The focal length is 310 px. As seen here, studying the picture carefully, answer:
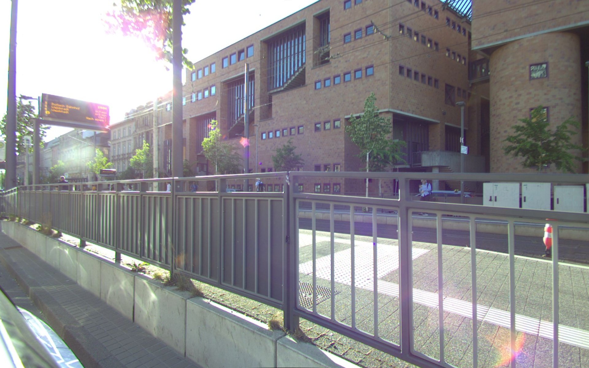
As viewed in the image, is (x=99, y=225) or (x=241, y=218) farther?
(x=241, y=218)

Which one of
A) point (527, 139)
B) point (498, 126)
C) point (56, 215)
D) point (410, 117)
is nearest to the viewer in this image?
point (56, 215)

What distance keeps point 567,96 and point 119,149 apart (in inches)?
2969

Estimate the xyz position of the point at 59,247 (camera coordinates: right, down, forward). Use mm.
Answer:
(-3734, 1023, 4952)

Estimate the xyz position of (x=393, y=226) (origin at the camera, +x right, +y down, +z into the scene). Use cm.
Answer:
(384, 158, 1132)

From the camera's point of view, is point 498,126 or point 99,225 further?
point 498,126

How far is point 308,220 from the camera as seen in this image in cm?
1382

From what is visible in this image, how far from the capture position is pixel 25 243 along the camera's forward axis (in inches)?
274

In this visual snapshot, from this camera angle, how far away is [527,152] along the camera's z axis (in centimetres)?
1961

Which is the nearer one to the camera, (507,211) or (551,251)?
(551,251)

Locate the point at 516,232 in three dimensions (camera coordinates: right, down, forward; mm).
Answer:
(6742, 1435, 9097)

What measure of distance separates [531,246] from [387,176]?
17222mm

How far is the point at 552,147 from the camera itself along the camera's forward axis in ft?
62.1

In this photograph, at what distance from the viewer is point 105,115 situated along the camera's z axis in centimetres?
914

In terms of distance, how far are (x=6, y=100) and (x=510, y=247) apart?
56.7 ft

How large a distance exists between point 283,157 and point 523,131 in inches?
783

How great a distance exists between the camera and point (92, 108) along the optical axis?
350 inches

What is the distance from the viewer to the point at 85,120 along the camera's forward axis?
8.79 meters

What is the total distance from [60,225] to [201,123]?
46732 millimetres

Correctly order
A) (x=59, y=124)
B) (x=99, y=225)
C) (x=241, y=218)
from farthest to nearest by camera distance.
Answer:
(x=241, y=218) > (x=59, y=124) > (x=99, y=225)

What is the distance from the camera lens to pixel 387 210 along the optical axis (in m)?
14.8

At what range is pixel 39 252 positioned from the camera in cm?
595

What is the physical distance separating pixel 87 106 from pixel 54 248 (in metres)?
5.25
